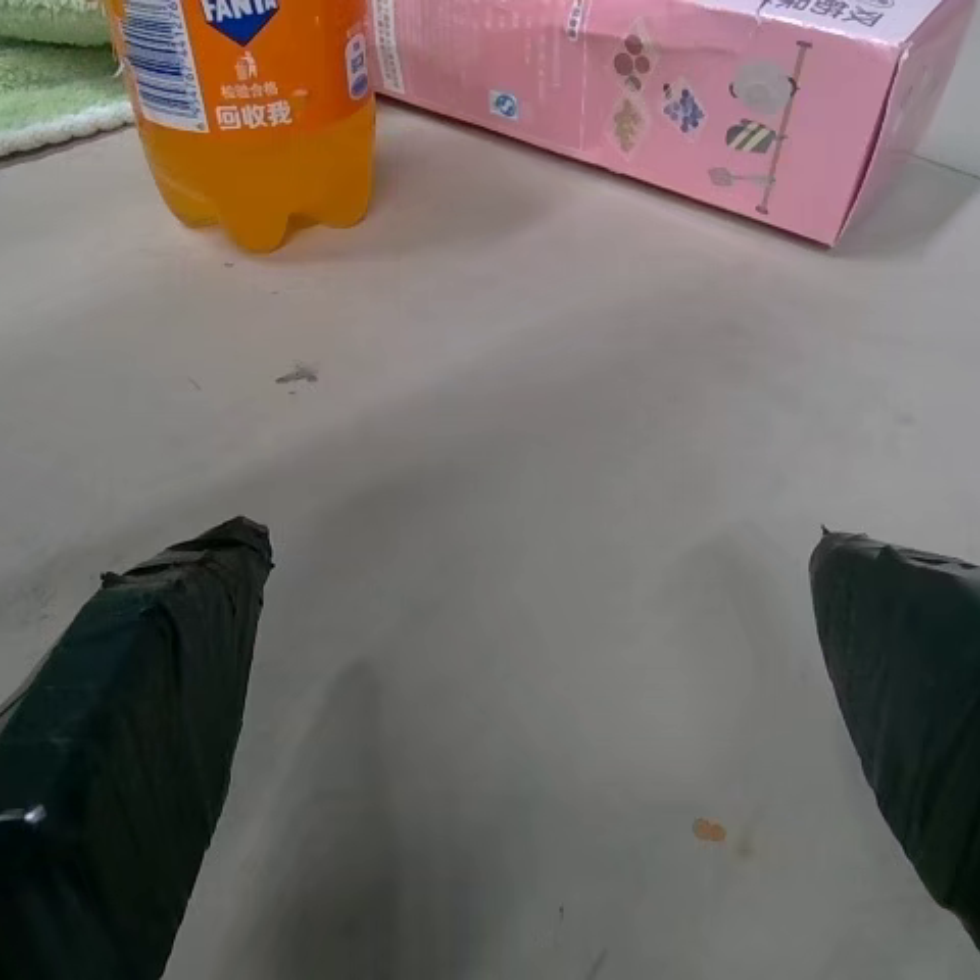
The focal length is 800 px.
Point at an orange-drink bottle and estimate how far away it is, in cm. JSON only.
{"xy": [250, 90], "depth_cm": 18.3}
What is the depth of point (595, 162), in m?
0.24
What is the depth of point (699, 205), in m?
0.23
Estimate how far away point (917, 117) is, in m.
0.21
